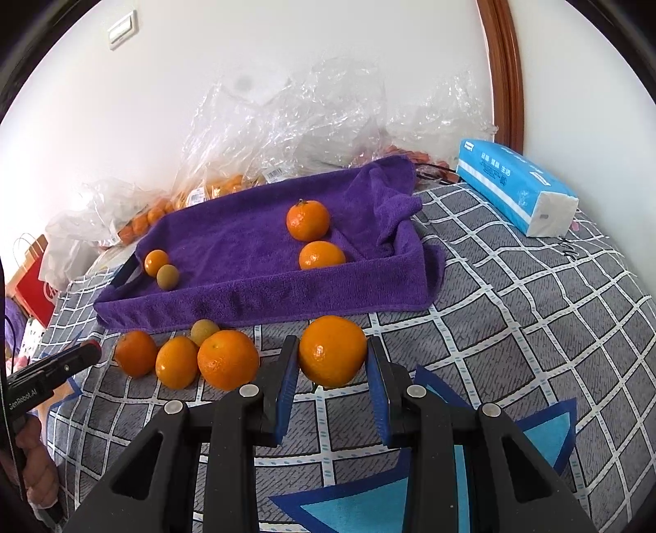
Reading across the image the way English is read, which one comes earlier, the large orange seen at (333, 345) or the blue tissue pack?
[a] the blue tissue pack [b] the large orange
Answer:
b
If this photo were printed on thin paper and viewed through the back against a light, would the large orange seen at (333, 345) appear to the left or right of the blue tissue pack?
[a] left [b] right
Answer:
b
Making a collage where they overlap and the real depth order is kept, which of the large orange seen at (333, 345) or the blue tissue pack goes in front?
[a] the blue tissue pack [b] the large orange
Answer:
b
